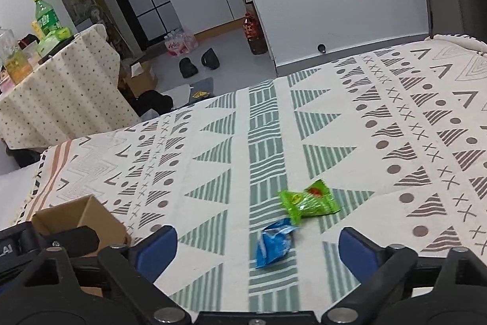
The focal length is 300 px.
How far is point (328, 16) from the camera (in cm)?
136.4
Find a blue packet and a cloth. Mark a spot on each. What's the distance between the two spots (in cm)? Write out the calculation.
Blue packet: at (275, 241), depth ~ 29.7 cm
Cloth: at (71, 97), depth ~ 79.9 cm
Offset in the image plane ~ 67.7 cm
Depth offset = 79.9 - 29.7 = 50.2 cm
Distance = sqrt(offset in the image plane**2 + depth offset**2) = sqrt(67.7**2 + 50.2**2) = 84.3 cm
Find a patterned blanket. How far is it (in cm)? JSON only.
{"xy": [438, 149], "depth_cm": 33.3}
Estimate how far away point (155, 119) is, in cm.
66.0
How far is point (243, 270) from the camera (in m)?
0.309
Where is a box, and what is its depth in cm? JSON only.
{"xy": [84, 211], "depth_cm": 31.9}
